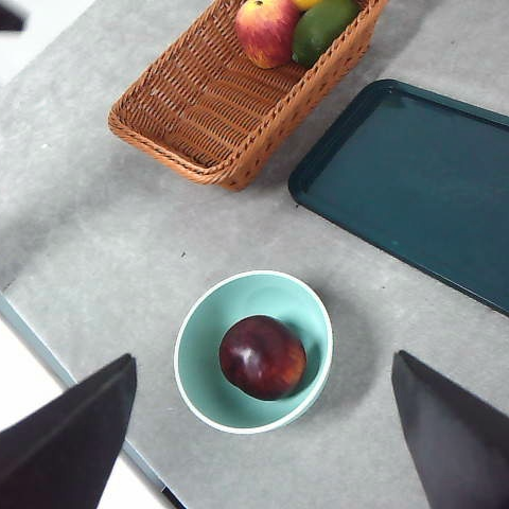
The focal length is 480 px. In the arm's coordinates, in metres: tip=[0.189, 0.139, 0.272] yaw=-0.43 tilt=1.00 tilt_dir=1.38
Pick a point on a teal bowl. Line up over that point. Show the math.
Teal bowl: at (273, 294)
Spot straight below the gripper: (390, 494)
Offset right in the picture ~ -0.066 m
Offset up in the picture ~ 0.136 m
Picture right, in the arm's axes = (cos(yaw), sin(yaw)) = (cos(-0.43), sin(-0.43)) = (0.909, -0.417)
Picture up, in the arm's axes = (-sin(yaw), cos(yaw)) = (0.417, 0.909)
Move = offset right * picture right + offset up * picture up = -0.066 * (0.909, -0.417) + 0.136 * (0.417, 0.909) = (-0.003, 0.151) m
Target = tip + move = (0.189, 0.139) + (-0.003, 0.151) = (0.186, 0.290) m
Length of the move = sqrt((-0.003)**2 + 0.151**2) = 0.151 m
Lined up already (within 0.02 m)? 0.151 >= 0.02, so no
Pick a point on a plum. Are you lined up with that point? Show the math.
Plum: at (263, 360)
Spot straight below the gripper: (390, 494)
Offset right in the picture ~ -0.067 m
Offset up in the picture ~ 0.077 m
Picture right, in the arm's axes = (cos(yaw), sin(yaw)) = (cos(-0.43), sin(-0.43)) = (0.909, -0.417)
Picture up, in the arm's axes = (-sin(yaw), cos(yaw)) = (0.417, 0.909)
Move = offset right * picture right + offset up * picture up = -0.067 * (0.909, -0.417) + 0.077 * (0.417, 0.909) = (-0.029, 0.098) m
Target = tip + move = (0.189, 0.139) + (-0.029, 0.098) = (0.160, 0.237) m
Length of the move = sqrt((-0.029)**2 + 0.098**2) = 0.102 m
Lined up (within 0.02 m)? 0.102 >= 0.02, so no
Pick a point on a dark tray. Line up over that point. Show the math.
Dark tray: at (475, 195)
Spot straight below the gripper: (390, 494)
Offset right in the picture ~ 0.100 m
Offset up in the picture ~ 0.219 m
Picture right, in the arm's axes = (cos(yaw), sin(yaw)) = (cos(-0.43), sin(-0.43)) = (0.909, -0.417)
Picture up, in the arm's axes = (-sin(yaw), cos(yaw)) = (0.417, 0.909)
Move = offset right * picture right + offset up * picture up = 0.100 * (0.909, -0.417) + 0.219 * (0.417, 0.909) = (0.182, 0.157) m
Target = tip + move = (0.189, 0.139) + (0.182, 0.157) = (0.371, 0.296) m
Length of the move = sqrt(0.182**2 + 0.157**2) = 0.240 m
Lined up already (within 0.02 m)? 0.240 >= 0.02, so no
